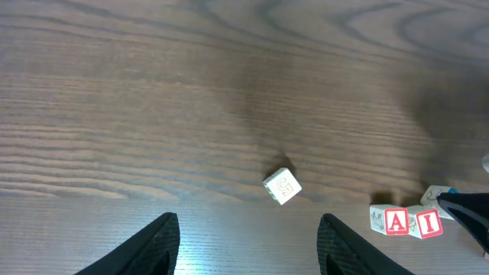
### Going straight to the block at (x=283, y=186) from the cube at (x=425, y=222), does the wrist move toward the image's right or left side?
left

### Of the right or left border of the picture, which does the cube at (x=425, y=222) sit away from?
left

